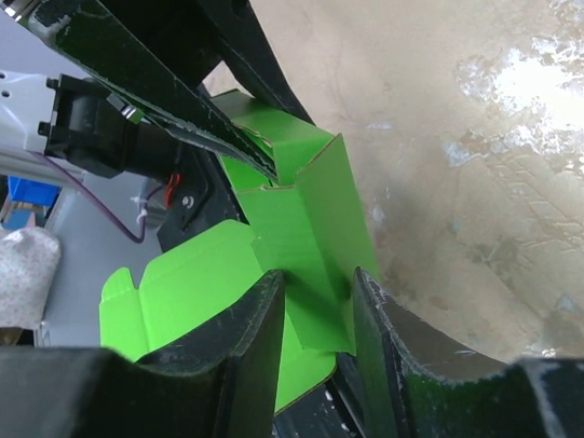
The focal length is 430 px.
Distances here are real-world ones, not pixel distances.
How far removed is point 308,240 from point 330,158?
28 mm

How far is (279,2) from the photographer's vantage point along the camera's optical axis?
0.447m

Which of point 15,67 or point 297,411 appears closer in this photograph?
point 297,411

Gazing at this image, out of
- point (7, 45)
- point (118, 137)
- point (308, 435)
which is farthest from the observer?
point (7, 45)

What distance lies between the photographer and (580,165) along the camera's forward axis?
0.213 meters

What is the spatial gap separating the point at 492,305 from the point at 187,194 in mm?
361

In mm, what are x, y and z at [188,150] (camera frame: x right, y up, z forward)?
(-121, 80, 508)

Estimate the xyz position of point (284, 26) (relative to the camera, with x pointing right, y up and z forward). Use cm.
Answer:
(-0.7, 19.6, 43.3)

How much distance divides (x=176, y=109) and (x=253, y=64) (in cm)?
3.7

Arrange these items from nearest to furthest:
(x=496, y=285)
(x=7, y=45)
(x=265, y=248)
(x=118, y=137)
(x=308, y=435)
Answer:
(x=265, y=248) → (x=496, y=285) → (x=308, y=435) → (x=118, y=137) → (x=7, y=45)

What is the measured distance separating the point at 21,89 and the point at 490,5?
15.67 inches

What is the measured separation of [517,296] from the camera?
0.739 ft

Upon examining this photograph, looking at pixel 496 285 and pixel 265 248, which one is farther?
pixel 496 285

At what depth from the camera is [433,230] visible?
27.0cm

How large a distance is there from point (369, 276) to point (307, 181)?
34mm

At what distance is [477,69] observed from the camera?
0.267 m

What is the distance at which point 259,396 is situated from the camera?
8.9 cm

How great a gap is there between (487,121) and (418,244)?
0.089 metres

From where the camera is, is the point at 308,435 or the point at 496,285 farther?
the point at 308,435

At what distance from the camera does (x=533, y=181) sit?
229 millimetres

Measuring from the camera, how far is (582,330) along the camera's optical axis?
7.86 inches

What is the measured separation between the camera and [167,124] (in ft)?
0.710

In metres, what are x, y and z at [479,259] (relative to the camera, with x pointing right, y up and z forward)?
(0.111, -0.024, 0.244)
